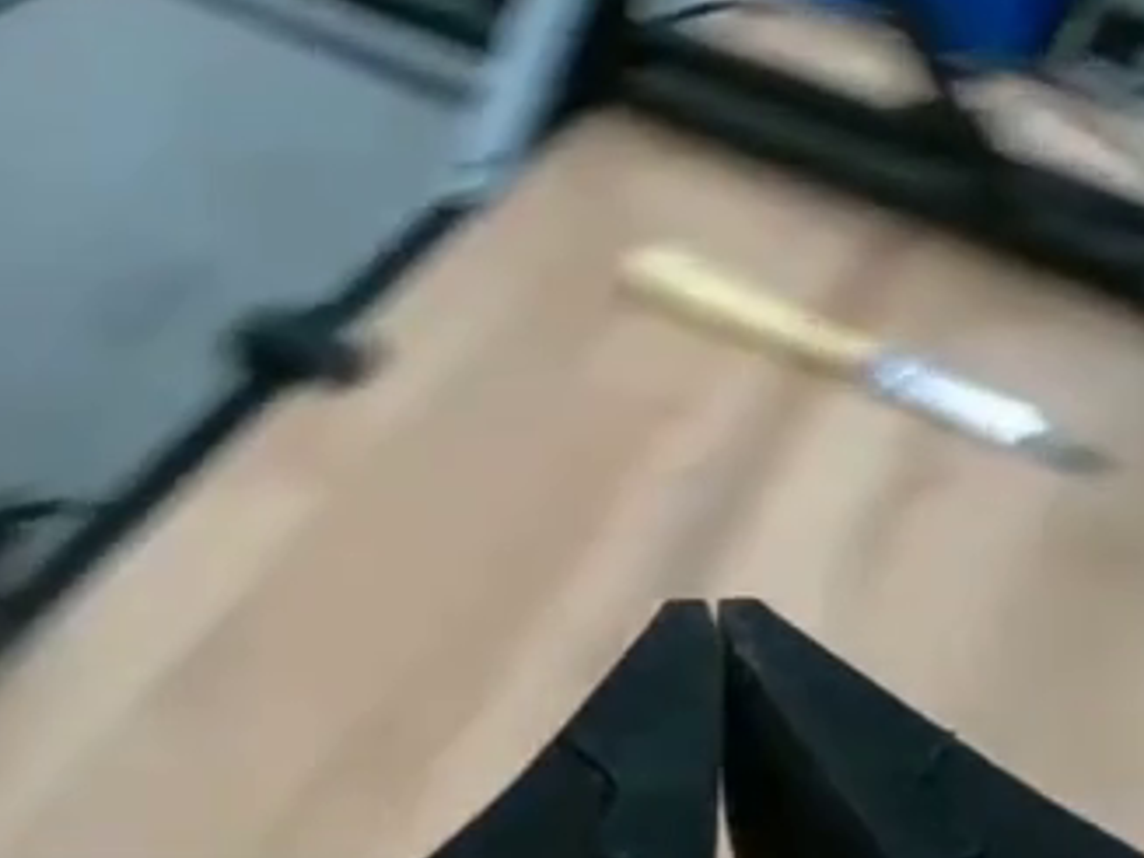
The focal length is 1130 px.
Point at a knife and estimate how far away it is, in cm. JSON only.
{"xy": [848, 362], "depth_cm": 48.2}
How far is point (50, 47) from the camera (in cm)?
210.6
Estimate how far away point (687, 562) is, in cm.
40.7
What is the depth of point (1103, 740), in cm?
37.5
